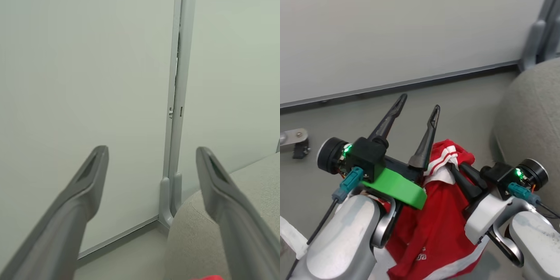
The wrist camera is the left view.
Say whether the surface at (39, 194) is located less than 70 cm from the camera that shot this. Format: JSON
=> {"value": true}
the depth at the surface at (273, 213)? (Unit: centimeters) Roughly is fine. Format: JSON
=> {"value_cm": 44}
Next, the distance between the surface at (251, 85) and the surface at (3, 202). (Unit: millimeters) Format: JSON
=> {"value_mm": 1034}
